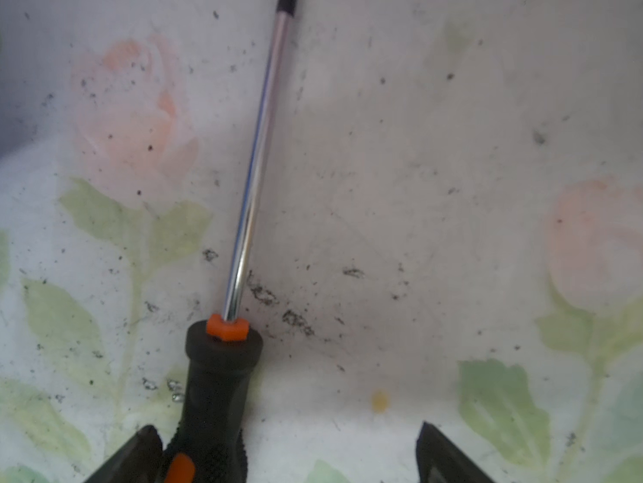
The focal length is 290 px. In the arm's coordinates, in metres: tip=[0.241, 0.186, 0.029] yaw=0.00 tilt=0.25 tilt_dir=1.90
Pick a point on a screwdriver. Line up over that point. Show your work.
Screwdriver: at (202, 473)
Going straight down, the gripper lands at: (289, 397)
Gap right in the image ~ -0.025 m
Gap up in the image ~ -0.007 m
Image right, in the arm's axes = (cos(yaw), sin(yaw)) = (cos(0.00), sin(0.00)) = (1.000, 0.000)
Image up, in the arm's axes = (-sin(yaw), cos(yaw)) = (0.000, 1.000)
Move = gap right * image right + gap up * image up = -0.025 * (1.000, 0.000) + (-0.007) * (0.000, 1.000) = (-0.025, -0.007) m
Target = tip + move = (0.241, 0.186) + (-0.025, -0.007) = (0.216, 0.179) m
Length of the move = sqrt((-0.025)**2 + (-0.007)**2) = 0.026 m
Lined up already (within 0.02 m)? 0.026 >= 0.02, so no
